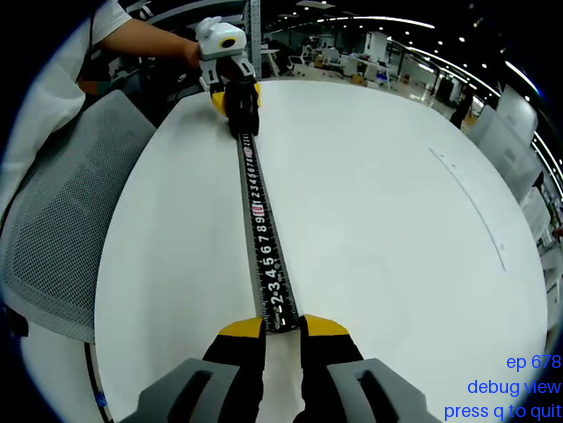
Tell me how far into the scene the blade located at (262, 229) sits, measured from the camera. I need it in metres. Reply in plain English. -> Roughly 0.157 m.
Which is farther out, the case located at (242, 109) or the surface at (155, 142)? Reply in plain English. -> The surface at (155, 142) is more distant.
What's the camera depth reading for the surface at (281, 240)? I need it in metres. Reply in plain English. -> I'd estimate 0.158 m.
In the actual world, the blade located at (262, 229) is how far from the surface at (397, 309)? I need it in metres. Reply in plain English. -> Close to 0.136 m.
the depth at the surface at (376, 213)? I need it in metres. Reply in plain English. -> Around 0.175 m.
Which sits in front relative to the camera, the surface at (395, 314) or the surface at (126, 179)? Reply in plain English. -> The surface at (395, 314) is closer.
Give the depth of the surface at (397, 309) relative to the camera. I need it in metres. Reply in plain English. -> 0.124 m, roughly.
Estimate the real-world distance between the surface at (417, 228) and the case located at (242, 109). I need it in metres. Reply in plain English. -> The distance is about 0.276 m.
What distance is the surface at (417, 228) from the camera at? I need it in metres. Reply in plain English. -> I'd estimate 0.166 m.
